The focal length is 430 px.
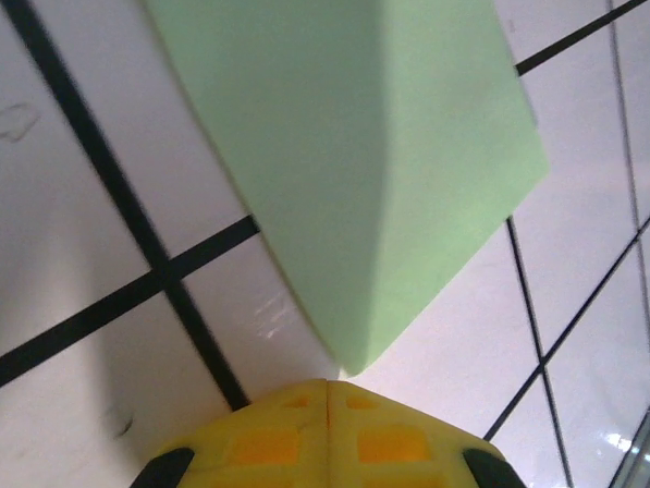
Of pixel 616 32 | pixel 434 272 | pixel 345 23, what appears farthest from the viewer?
pixel 616 32

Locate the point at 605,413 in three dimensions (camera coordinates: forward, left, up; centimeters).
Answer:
(20.0, -13.0, -7.9)

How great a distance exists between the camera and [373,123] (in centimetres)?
10.1

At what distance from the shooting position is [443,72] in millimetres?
114

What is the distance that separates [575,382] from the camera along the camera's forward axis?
17.7 centimetres

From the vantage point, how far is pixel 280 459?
0.073 metres

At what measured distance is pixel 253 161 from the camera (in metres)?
0.082

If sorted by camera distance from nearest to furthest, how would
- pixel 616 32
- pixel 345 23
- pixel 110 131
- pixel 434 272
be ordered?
pixel 110 131 → pixel 345 23 → pixel 434 272 → pixel 616 32

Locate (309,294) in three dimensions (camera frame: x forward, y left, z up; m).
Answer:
(0.093, 0.003, -0.011)

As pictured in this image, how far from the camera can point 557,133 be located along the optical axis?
15.5 cm

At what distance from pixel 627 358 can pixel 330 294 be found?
0.634ft

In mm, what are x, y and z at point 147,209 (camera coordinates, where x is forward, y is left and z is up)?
(71, 30, 6)

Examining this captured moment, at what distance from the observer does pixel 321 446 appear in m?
0.065

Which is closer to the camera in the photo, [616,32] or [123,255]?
[123,255]

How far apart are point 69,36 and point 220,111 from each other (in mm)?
25

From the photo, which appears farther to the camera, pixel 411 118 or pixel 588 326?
pixel 588 326

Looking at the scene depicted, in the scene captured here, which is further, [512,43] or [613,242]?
[613,242]

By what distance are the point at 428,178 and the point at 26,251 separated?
0.295 ft

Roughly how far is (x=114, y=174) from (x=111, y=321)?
2.4cm

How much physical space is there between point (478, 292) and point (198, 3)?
0.105 meters

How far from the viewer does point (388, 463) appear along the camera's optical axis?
6.1 centimetres

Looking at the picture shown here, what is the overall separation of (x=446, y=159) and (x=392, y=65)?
0.098 feet

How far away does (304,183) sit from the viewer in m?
0.090
